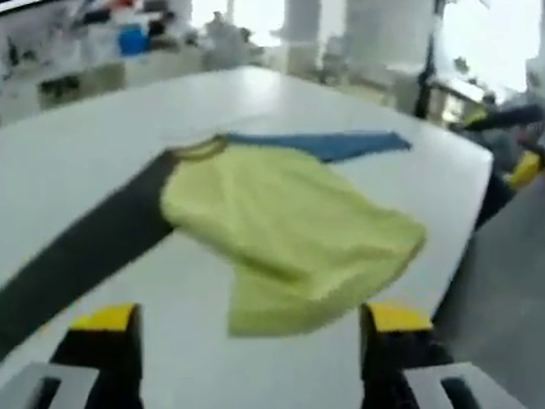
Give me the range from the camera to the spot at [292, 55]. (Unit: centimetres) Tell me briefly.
The z-distance from the camera to the spot at [292, 55] is 355.0 centimetres.
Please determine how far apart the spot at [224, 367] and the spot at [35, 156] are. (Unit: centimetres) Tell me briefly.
Taking depth into account, the spot at [224, 367] and the spot at [35, 156] are 61.8 centimetres apart.
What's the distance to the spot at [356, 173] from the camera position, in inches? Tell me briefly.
The z-distance from the camera to the spot at [356, 173] is 20.2 inches.
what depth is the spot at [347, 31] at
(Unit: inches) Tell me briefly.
Looking through the camera, the spot at [347, 31] is about 168.4 inches away.
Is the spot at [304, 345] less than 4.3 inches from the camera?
no
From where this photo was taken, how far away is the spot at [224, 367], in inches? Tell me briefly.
Relative to the camera, the spot at [224, 367] sits at a depth of 8.6 inches.
